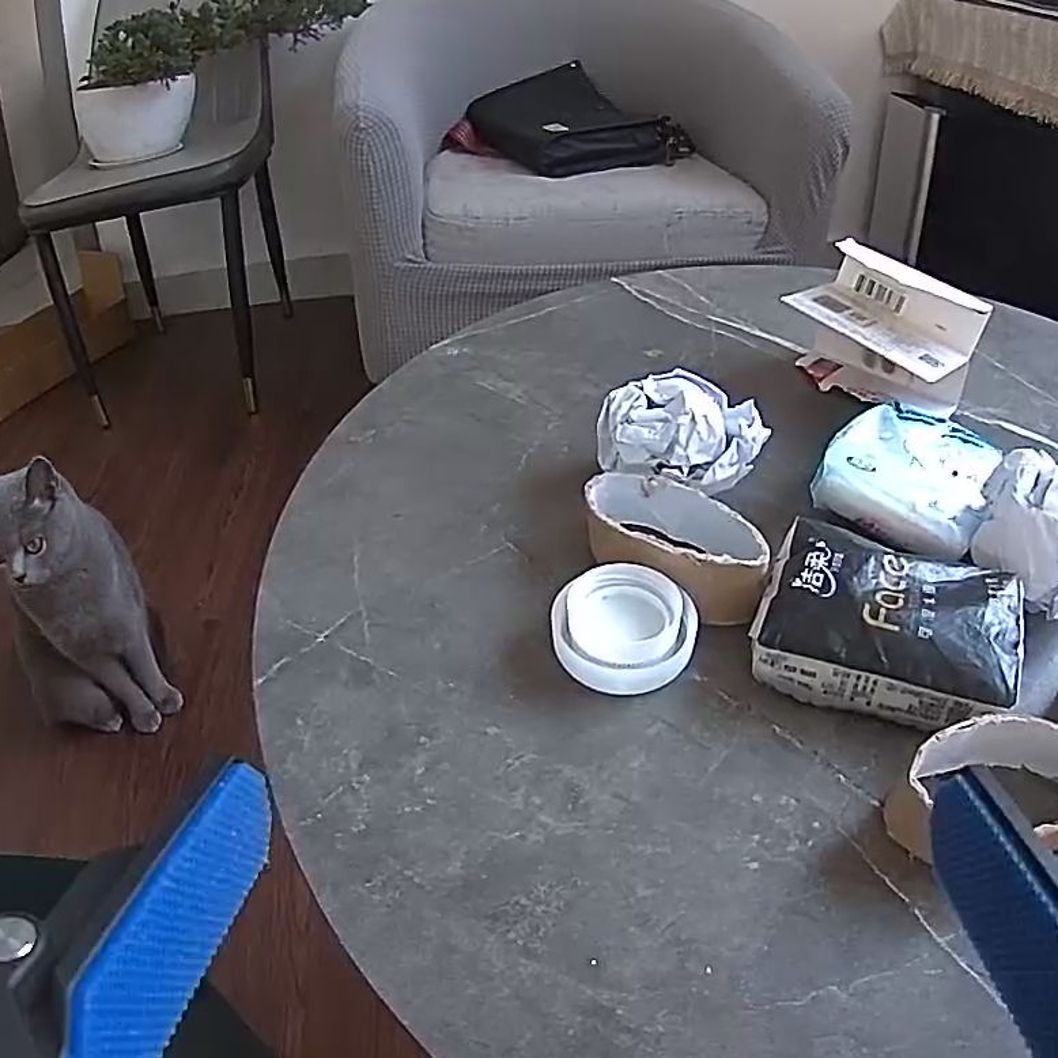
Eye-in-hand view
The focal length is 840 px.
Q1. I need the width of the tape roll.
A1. 4 centimetres.

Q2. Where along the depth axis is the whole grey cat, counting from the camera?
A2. 66 centimetres.

